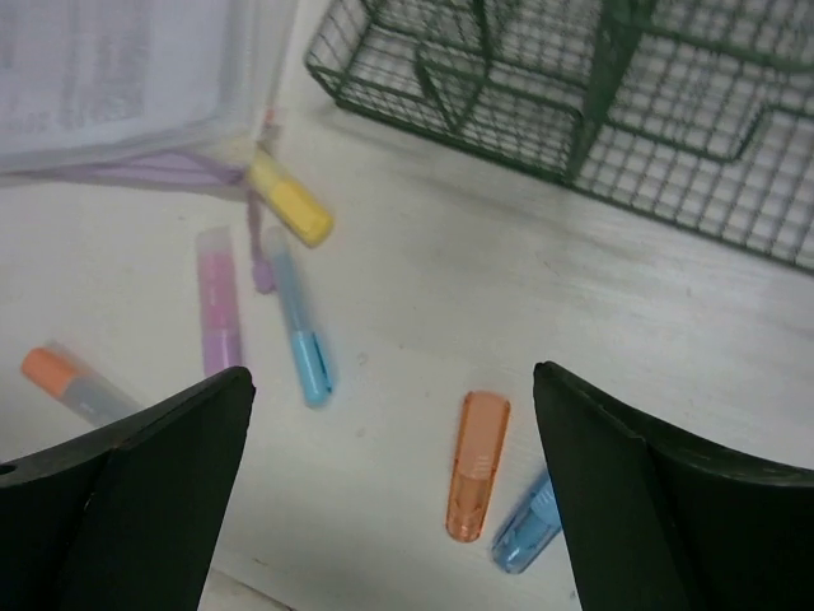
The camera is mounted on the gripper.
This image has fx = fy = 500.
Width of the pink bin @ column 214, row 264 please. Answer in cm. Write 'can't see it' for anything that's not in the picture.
can't see it
